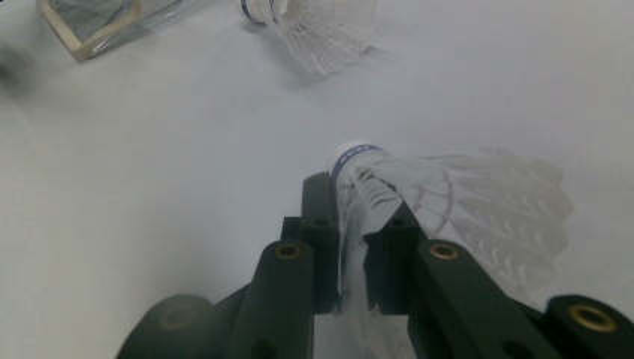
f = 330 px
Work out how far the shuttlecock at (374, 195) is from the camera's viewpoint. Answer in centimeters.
Approximately 9.3 centimeters.
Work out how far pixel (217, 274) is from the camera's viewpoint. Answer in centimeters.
Approximately 13.0 centimeters.
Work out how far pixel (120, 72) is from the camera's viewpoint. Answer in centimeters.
Approximately 24.8 centimeters.
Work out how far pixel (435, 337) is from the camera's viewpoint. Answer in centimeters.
Approximately 6.1 centimeters.
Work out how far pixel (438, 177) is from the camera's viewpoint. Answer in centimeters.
Approximately 12.1 centimeters.
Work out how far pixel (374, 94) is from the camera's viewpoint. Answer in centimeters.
Approximately 17.8 centimeters.
